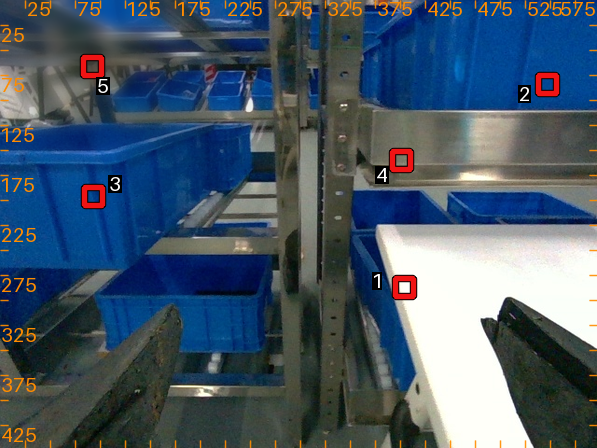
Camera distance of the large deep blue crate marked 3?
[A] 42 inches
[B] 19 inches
B

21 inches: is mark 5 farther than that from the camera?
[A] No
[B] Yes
B

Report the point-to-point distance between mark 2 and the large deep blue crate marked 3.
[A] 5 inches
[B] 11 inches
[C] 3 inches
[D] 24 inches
D

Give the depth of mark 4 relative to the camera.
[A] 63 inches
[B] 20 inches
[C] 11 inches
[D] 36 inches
B

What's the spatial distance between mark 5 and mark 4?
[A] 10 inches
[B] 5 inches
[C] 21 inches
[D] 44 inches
D

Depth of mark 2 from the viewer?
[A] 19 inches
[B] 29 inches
A

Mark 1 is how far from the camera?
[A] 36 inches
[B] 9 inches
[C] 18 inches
C

